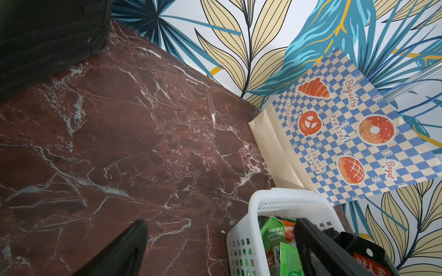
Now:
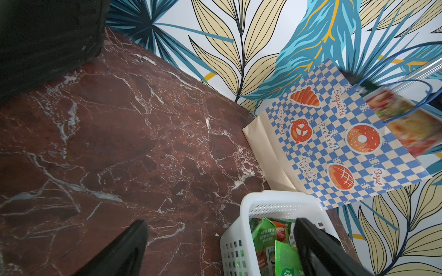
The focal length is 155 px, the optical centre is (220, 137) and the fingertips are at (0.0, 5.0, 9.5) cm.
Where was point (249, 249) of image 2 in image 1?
[259, 247]
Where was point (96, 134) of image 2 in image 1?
[102, 128]
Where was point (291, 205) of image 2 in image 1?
[299, 203]
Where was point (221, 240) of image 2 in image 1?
[227, 238]
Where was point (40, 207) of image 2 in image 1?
[47, 201]
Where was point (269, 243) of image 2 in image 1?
[277, 242]
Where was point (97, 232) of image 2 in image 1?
[104, 227]
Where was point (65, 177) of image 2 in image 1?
[72, 170]
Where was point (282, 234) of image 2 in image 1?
[291, 233]
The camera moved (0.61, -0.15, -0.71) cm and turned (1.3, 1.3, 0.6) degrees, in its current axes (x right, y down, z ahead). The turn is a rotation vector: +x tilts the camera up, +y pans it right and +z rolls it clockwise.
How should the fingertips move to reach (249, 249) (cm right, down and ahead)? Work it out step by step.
In image 1: (259, 247)
Lens distortion: small
With the camera's turn undone = (259, 247) rotated by (-1.3, -1.3, -0.6) degrees = (257, 251)
Shift in x = 257 - 249 = 8 px, too small to triangulate
Depth by eye ≈ 17.7 cm
Right of the camera ≈ 3.3 cm
Down from the camera ≈ 12.0 cm
From the fingertips = (right, down, depth) - fingertips = (3.3, 12.0, 17.7) - (0.0, 5.0, 9.5) = (3.3, 7.0, 8.2) cm
Would closing now pinch that exact spot? no
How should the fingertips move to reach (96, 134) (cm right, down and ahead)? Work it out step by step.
In image 1: (102, 128)
Lens distortion: small
With the camera's turn undone = (102, 128) rotated by (-1.3, -1.3, -0.6) degrees = (96, 133)
Shift in y = 133 - 134 = -1 px, too small to triangulate
Depth by eye ≈ 23.3 cm
Right of the camera ≈ -18.8 cm
Down from the camera ≈ -0.5 cm
From the fingertips = (right, down, depth) - fingertips = (-18.8, -0.5, 23.3) - (0.0, 5.0, 9.5) = (-18.8, -5.5, 13.8) cm
Would closing now pinch that exact spot? no
